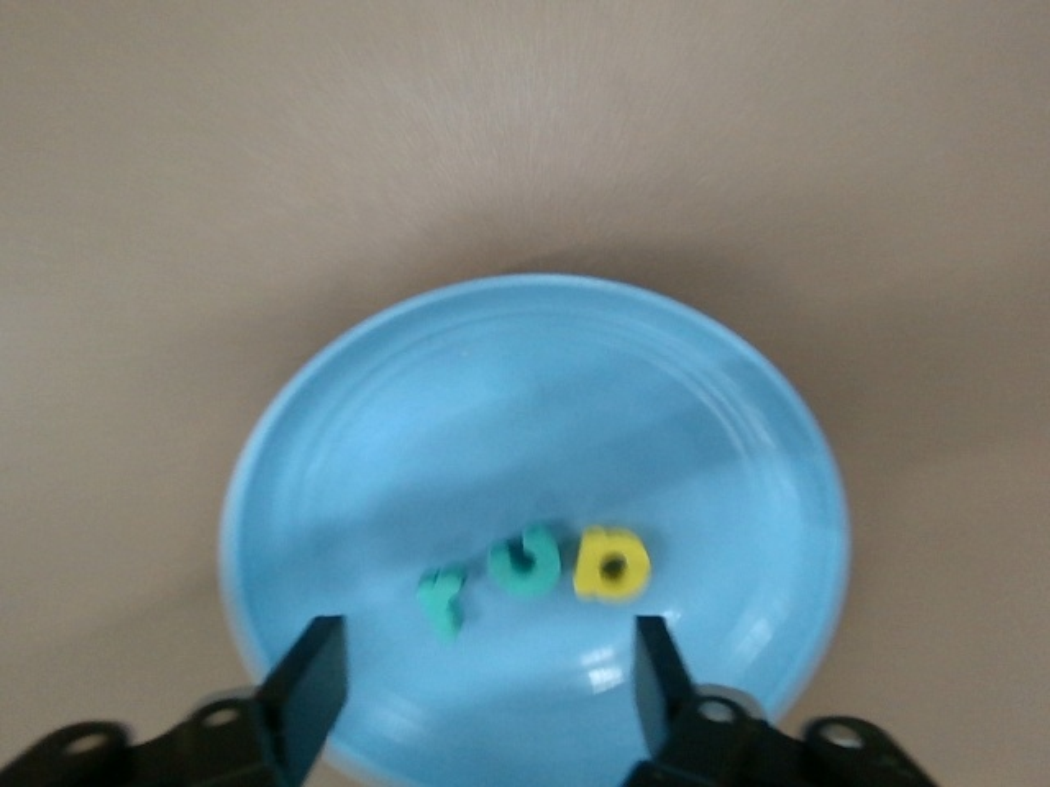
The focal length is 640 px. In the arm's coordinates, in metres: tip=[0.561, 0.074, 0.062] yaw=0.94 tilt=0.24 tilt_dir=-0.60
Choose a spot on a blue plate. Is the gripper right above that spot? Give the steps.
Blue plate: at (489, 409)
Where the gripper would land: (498, 528)
Error right in the image ≈ -0.002 m
Error up in the image ≈ 0.043 m
Image right, in the arm's axes = (cos(yaw), sin(yaw)) = (cos(0.94), sin(0.94)) = (0.590, 0.808)
Image up, in the arm's axes = (-sin(yaw), cos(yaw)) = (-0.808, 0.590)
Move = error right × image right + error up × image up = -0.002 × (0.590, 0.808) + 0.043 × (-0.808, 0.590) = (-0.036, 0.024) m
New position = tip + move = (0.561, 0.074) + (-0.036, 0.024) = (0.525, 0.098) m
Distance to move = √((-0.036)² + 0.024²) = 0.043 m
Lined up (within 0.02 m)? 0.043 ≥ 0.02, so no
